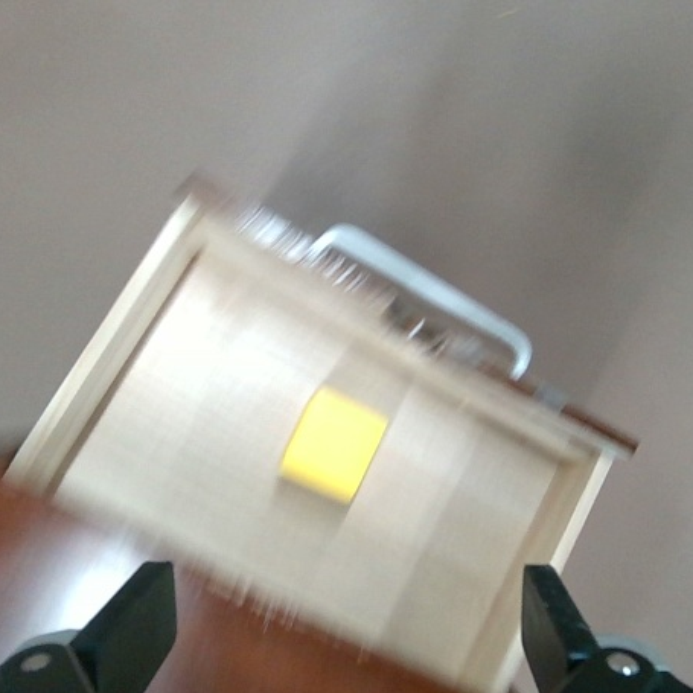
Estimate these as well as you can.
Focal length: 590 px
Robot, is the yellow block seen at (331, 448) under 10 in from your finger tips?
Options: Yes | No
Yes

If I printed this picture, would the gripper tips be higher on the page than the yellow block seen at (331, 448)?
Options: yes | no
no

